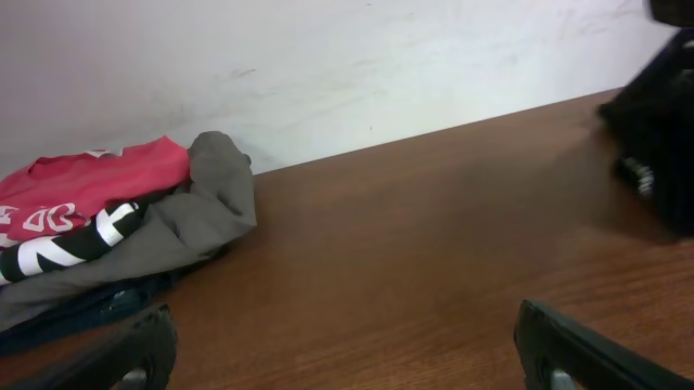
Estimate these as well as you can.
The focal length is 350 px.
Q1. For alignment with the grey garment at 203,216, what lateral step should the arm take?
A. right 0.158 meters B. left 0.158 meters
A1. B

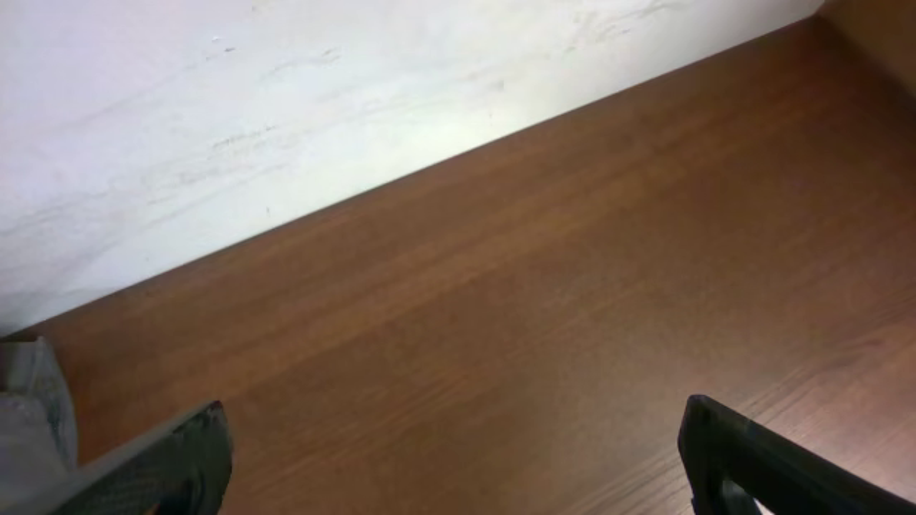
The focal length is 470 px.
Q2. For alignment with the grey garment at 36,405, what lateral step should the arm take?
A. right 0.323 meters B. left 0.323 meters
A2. B

